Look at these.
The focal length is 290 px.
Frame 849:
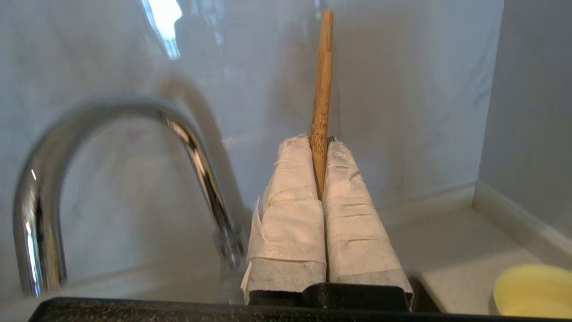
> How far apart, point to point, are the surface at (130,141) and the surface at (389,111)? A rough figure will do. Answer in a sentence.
They're about 36 centimetres apart.
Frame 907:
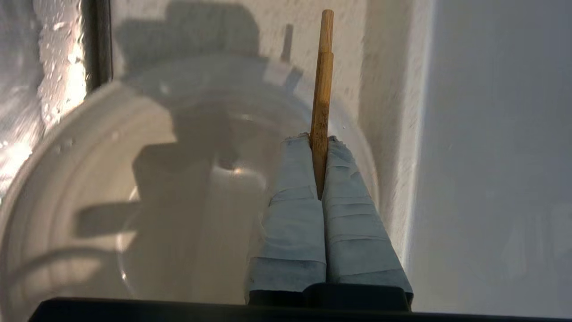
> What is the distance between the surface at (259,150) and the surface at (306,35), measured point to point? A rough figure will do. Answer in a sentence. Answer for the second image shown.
That's roughly 8 centimetres.
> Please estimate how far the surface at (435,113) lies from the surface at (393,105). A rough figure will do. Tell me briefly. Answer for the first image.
7 centimetres or so.
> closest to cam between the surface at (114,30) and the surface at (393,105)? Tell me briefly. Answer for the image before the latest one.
Should be the surface at (114,30).
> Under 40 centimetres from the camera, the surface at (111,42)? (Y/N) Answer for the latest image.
Y
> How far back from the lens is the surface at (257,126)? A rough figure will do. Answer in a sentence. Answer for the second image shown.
It's 19 centimetres away.
